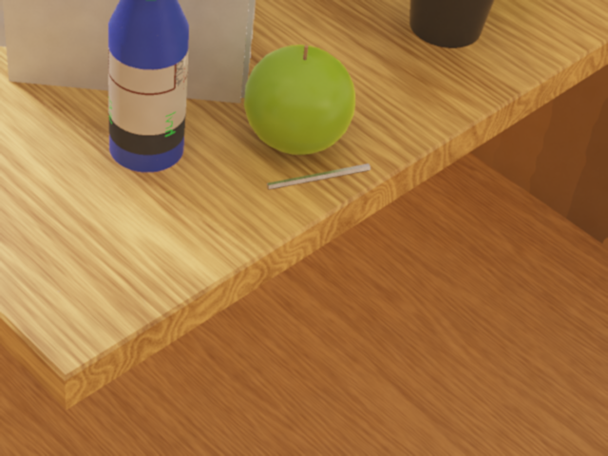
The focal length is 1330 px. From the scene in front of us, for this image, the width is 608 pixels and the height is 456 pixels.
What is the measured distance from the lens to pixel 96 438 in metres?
1.716

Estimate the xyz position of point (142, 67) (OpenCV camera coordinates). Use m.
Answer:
(-0.096, -0.096, 0.796)

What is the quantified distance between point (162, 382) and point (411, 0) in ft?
3.070

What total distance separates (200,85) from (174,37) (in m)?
0.114

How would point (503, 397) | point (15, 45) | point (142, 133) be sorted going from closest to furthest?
point (142, 133) < point (15, 45) < point (503, 397)

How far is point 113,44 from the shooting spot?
796 mm

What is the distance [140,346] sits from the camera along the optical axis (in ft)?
2.525

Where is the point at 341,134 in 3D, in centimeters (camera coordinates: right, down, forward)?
(2.4, -6.1, 86.3)

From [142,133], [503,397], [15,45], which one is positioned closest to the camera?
[142,133]

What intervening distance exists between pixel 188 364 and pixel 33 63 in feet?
3.180

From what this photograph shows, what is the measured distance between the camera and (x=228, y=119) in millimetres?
901

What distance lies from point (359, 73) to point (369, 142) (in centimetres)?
7.5

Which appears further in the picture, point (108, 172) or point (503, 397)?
point (503, 397)

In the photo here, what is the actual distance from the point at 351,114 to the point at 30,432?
39.04 inches

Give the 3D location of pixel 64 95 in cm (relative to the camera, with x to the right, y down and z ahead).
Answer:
(-16.3, -9.0, 90.2)

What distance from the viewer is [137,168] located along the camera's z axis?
2.799 ft

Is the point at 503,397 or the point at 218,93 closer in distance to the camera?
the point at 218,93

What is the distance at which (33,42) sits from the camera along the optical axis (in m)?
0.883

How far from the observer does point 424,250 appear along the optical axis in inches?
79.47

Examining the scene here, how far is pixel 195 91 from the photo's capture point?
2.979ft

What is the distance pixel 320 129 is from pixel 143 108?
0.112 meters

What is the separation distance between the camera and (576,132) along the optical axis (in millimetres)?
2001

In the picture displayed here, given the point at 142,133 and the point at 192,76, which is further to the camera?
the point at 192,76
